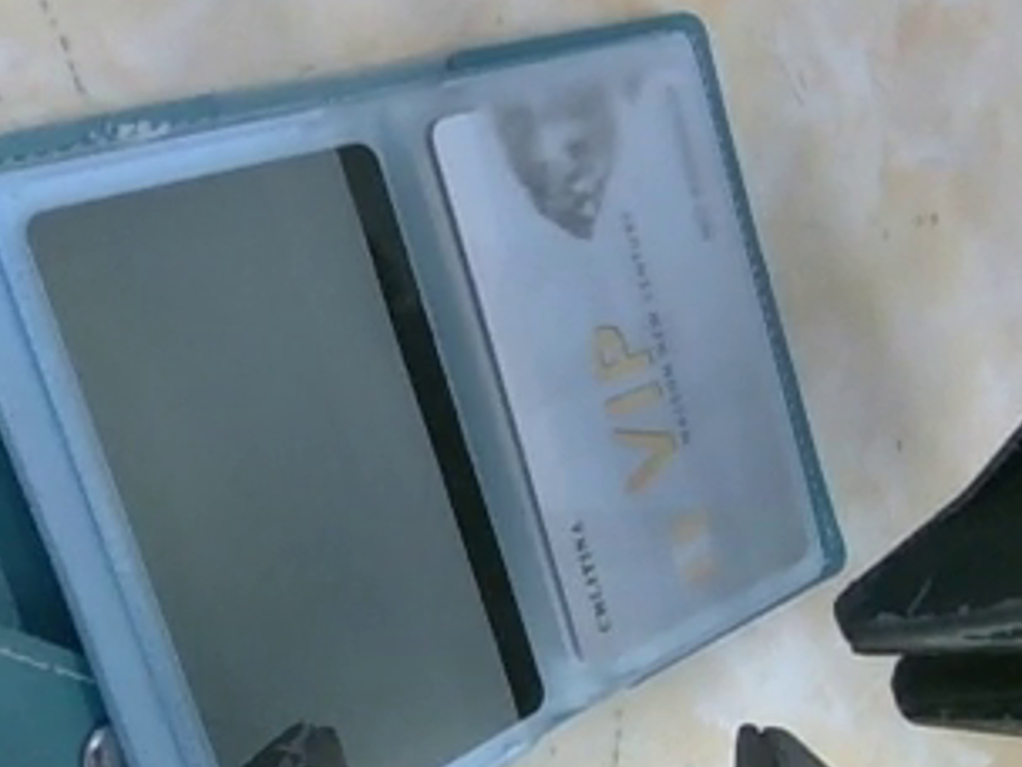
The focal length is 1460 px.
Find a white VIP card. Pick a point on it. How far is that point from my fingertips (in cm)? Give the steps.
Where the fingertips would meet: pixel (534, 765), depth ≈ 14.9 cm
White VIP card: pixel (596, 206), depth ≈ 22.4 cm
Ahead = object depth - fingertip depth = 22.4 - 14.9 = 7.5 cm
Right of the fingertips ≈ 1.0 cm
Down from the fingertips ≈ -7.6 cm
Distance = sqrt(ahead^2 + right^2 + down^2) = sqrt(7.5^2 + 1.0^2 + (-7.6)^2) = 10.7 cm
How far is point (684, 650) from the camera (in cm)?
23.7
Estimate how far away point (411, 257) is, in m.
0.205
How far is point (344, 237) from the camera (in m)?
0.198
